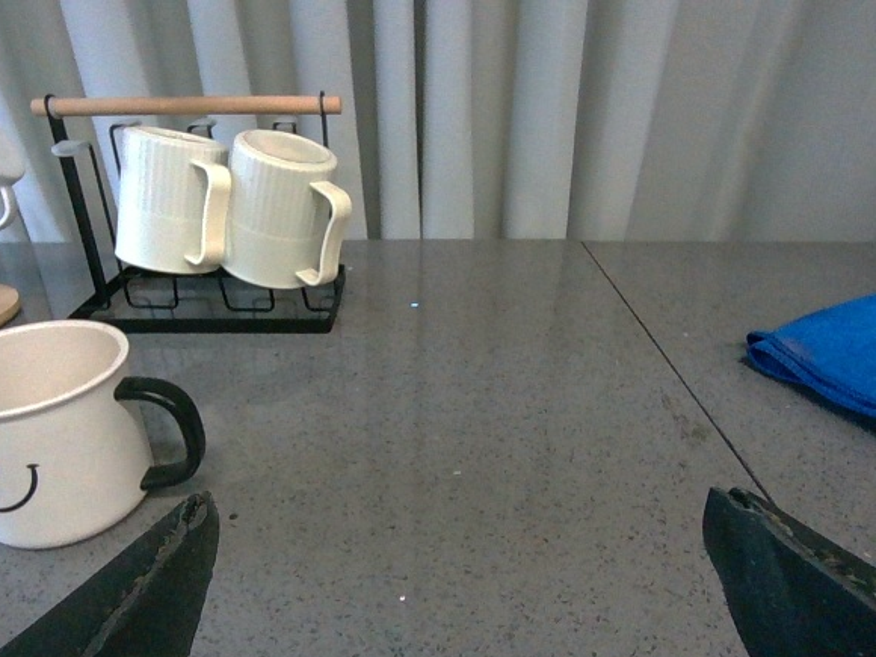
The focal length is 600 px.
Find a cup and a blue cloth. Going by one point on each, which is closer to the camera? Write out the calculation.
Cup: at (15, 391), depth ≈ 32.3 cm
Blue cloth: at (823, 351), depth ≈ 42.2 cm
Compare the depths: 32.3 < 42.2
Closer: cup
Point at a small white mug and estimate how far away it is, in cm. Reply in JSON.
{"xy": [175, 180], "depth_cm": 43.4}
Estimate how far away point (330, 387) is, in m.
0.432
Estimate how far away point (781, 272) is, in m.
0.619
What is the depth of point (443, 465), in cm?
35.4
